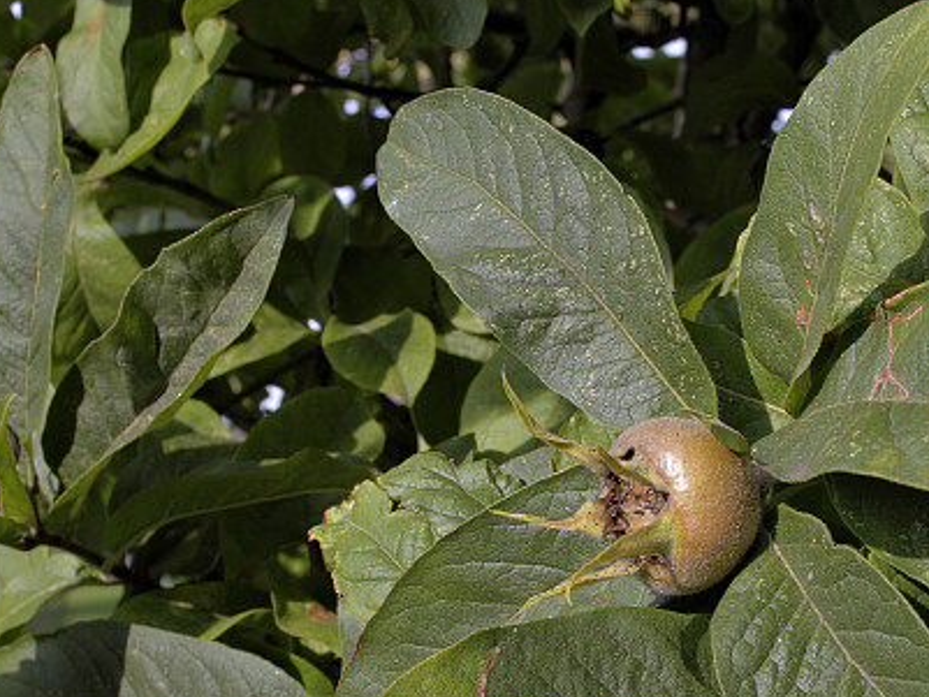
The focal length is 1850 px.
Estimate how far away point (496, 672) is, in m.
0.39
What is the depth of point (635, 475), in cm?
38.9
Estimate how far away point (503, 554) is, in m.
0.42
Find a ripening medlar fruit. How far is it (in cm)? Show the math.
Pixel: (661, 505)
Edges: (499, 512), (758, 524)
Span in pixels = sqrt((758 - 499)^2 + (524 - 512)^2) = 259 px
True span: about 5.5 cm
Depth = focal length * true span / span in pixels = 1850 * 5.5 / 259 = 39.3 cm
